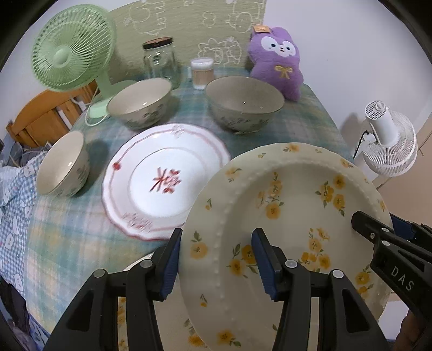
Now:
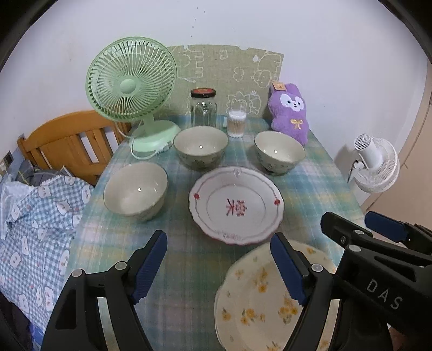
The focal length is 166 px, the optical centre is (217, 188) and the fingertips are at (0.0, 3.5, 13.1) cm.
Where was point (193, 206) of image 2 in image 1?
[107, 180]
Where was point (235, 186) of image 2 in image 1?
[172, 150]
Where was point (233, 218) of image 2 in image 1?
[157, 195]
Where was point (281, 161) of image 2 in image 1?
[239, 112]
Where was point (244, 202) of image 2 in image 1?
[179, 173]
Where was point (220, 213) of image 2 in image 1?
[142, 189]
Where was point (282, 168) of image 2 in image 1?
[241, 123]
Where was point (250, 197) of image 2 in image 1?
[189, 164]
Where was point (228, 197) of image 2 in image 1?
[160, 166]
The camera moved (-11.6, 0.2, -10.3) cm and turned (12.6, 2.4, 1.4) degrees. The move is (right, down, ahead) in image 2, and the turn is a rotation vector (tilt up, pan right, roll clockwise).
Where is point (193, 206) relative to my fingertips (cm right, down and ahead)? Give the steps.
In image 1: (107, 180)
Lens distortion: too large to triangulate
Depth: about 28.7 cm
Right of the camera = (x - centre x) * depth / focal length = (193 - 217) * 28.7 / 166 = -4.1 cm
Down from the camera = (y - centre y) * depth / focal length = (206 - 188) * 28.7 / 166 = 3.1 cm
From the fingertips = (right, down, depth) - fingertips = (-4.1, 3.1, 28.7) - (0.0, 3.5, 13.1) = (-4.1, -0.4, 15.6) cm
Would the fingertips close on that exact spot? no
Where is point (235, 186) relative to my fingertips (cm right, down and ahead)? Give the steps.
In image 1: (172, 150)
Lens distortion: small
Corrected for the turn = (172, 150) rotated by (-12.6, -2.4, -1.4) degrees = (165, 188)
Shift in x = 165 - 235 = -70 px
Pixels from centre = 165 - 217 = -52 px
Depth = (focal length * move right - pixels from centre * move ahead) / shift = (166 * (-11.6) - (-52) * (-10.3)) / (-70) = (-1925.6 - 535.6) / (-70) = -2461.2 / (-70) = 35.2 cm
Right of the camera = (x - centre x) * depth / focal length = (235 - 217) * 35.2 / 166 = 3.8 cm
Down from the camera = (y - centre y) * depth / focal length = (186 - 188) * 35.2 / 166 = -0.4 cm
From the fingertips = (right, down, depth) - fingertips = (3.8, -0.4, 35.2) - (0.0, 3.5, 13.1) = (3.8, -3.9, 22.1) cm
Would the fingertips close on that exact spot? no
